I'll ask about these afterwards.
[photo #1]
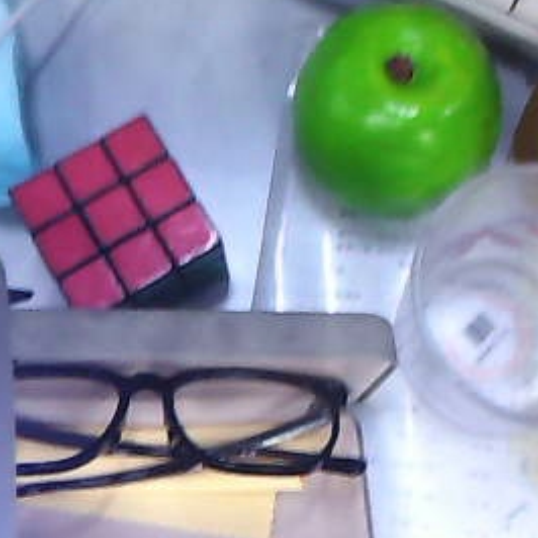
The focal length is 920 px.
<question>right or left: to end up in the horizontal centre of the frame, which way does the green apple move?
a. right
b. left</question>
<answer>b</answer>
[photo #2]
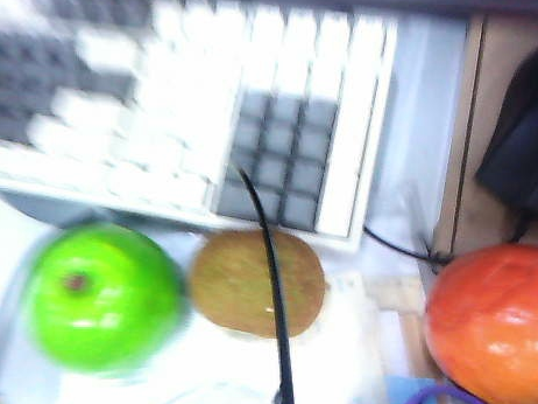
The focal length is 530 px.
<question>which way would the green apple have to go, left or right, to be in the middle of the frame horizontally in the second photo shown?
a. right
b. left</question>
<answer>a</answer>
